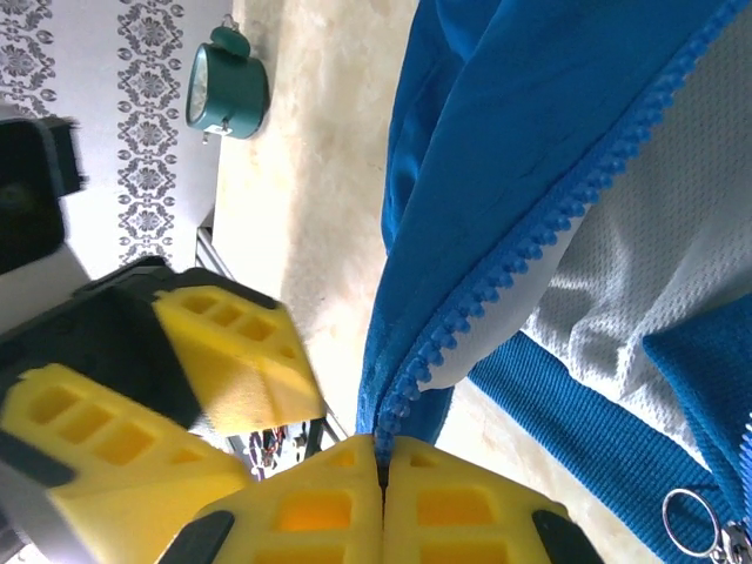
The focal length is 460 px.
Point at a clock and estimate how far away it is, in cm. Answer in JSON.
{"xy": [228, 85], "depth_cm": 41.3}
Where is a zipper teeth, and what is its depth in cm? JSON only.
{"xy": [583, 194], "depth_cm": 7.8}
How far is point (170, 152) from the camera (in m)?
0.614
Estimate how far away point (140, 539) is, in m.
0.100
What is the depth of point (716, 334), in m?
0.138
